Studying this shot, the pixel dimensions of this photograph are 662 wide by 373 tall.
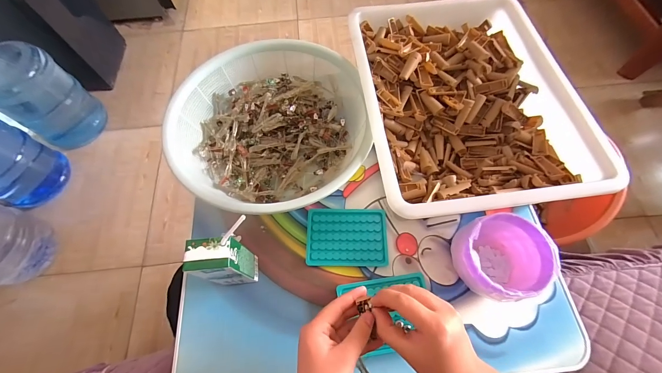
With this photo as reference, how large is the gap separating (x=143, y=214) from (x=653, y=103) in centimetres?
204.3

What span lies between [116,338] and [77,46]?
114.1 cm

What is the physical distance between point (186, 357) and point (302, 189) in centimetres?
29.8

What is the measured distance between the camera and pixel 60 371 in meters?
0.820

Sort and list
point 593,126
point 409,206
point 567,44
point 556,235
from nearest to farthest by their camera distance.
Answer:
1. point 409,206
2. point 593,126
3. point 556,235
4. point 567,44

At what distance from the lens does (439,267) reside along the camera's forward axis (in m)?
0.446

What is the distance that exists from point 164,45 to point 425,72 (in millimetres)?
1429

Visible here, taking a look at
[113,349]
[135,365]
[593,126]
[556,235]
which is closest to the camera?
[593,126]

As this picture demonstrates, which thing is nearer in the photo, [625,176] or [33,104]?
[625,176]

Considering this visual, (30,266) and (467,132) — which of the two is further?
(30,266)

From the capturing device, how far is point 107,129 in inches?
47.32

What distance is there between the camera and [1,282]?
908mm

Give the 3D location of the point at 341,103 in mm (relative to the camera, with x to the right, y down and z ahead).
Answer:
(20, -156, 527)

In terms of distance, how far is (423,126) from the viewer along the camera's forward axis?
0.517 meters

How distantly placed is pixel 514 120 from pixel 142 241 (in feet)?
3.774

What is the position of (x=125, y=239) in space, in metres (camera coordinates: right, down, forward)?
(-0.731, 0.187, 0.998)

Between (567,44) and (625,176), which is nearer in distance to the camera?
(625,176)

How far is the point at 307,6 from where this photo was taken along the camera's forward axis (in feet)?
4.937

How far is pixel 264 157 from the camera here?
499 mm

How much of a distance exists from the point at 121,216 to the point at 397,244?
106.9cm

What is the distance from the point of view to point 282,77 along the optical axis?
1.795 feet

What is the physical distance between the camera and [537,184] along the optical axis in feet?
1.357

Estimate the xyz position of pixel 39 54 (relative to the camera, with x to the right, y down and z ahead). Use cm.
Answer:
(-98.7, -44.6, 95.1)
